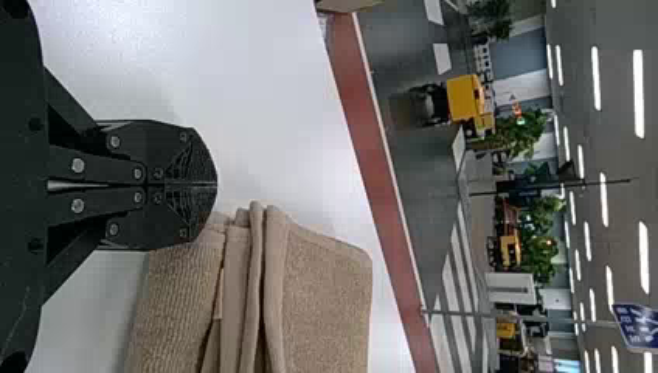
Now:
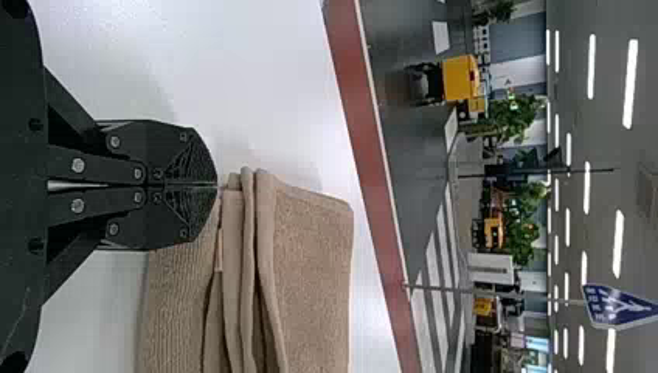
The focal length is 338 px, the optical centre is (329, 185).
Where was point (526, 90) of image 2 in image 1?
[532, 105]
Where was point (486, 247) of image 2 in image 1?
[503, 266]
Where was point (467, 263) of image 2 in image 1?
[486, 284]
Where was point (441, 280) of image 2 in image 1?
[460, 304]
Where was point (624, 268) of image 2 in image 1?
[653, 282]
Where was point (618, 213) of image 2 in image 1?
[640, 225]
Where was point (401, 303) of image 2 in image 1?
[420, 330]
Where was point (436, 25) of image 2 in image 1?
[437, 47]
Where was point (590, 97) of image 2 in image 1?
[598, 108]
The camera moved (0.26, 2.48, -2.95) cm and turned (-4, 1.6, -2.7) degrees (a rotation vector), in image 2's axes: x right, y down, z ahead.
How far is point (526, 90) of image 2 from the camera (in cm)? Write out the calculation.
In image 1: (532, 105)
Lens distortion: small
Corrected for the turn = (532, 105) rotated by (4, -1.6, 2.7) degrees = (527, 91)
Disparity in x = 527 - 526 = 1 px, too small to triangulate
Depth by eye ~ 1252.9 cm
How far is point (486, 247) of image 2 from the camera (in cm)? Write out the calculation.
In image 1: (503, 266)
Lens distortion: small
Corrected for the turn = (503, 266) rotated by (4, -1.6, 2.7) degrees = (485, 248)
Disparity in x = 485 - 486 = -1 px, too small to triangulate
Depth by eye ~ 855.9 cm
